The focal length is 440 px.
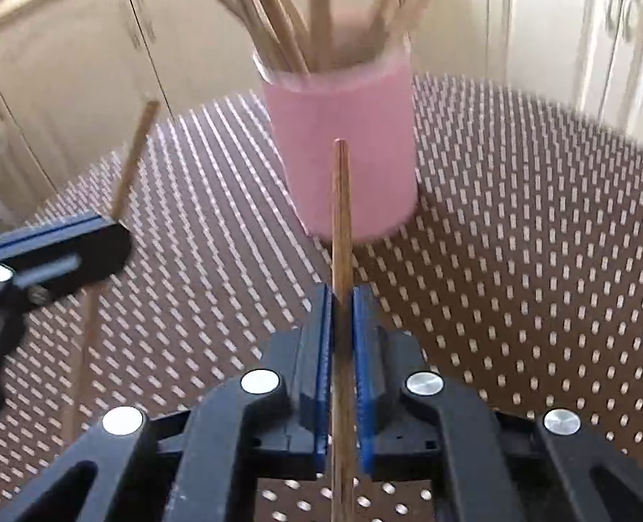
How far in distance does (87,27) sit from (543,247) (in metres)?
1.137

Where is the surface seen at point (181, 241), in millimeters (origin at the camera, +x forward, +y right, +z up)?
(287, -93, 11)

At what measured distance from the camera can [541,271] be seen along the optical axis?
8.95 inches

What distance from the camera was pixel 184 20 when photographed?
102.4 cm

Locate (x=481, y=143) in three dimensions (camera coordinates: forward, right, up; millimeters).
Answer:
(297, 116, 83)

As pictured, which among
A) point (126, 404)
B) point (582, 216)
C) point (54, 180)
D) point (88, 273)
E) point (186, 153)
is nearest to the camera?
point (88, 273)

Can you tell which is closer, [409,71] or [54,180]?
[409,71]

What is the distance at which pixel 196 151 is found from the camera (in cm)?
34.8

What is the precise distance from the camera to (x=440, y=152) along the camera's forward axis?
29.8cm

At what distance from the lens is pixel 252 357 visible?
8.92 inches

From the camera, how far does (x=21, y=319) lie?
0.096 metres

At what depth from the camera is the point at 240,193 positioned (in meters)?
0.307

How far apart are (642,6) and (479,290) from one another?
2.875 feet

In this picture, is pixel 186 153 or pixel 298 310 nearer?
pixel 298 310

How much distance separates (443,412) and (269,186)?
0.825 ft

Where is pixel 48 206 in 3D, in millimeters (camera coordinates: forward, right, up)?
(334, -240, 38)

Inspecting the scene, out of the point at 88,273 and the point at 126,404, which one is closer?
the point at 88,273

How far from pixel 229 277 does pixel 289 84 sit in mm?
126

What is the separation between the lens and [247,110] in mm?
373

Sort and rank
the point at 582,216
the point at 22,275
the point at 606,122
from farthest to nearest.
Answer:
1. the point at 606,122
2. the point at 582,216
3. the point at 22,275

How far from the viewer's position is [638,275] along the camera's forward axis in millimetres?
207

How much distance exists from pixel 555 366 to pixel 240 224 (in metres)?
0.207

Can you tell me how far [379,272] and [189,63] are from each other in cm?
111.0
